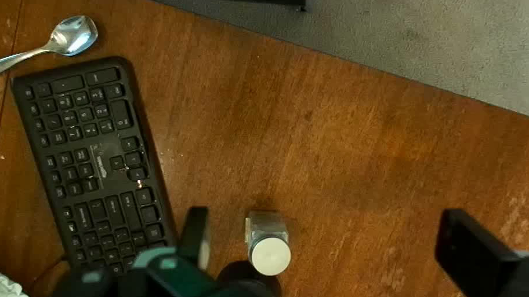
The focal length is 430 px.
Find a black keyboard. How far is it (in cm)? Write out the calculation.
Pixel: (98, 152)
Opposite edges: (43, 183), (154, 151)
Apparent size = sqrt((154 - 43)^2 + (183 - 151)^2) = 116 px
Actual size ≈ 13.7 cm
Distance = focal length * actual size / apparent size = 430 * 13.7 / 116 = 50.8 cm
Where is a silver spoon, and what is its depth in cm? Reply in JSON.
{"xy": [73, 36], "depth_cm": 48.4}
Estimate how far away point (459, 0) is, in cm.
125.4
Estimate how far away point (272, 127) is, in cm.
52.9
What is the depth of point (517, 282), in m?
0.101
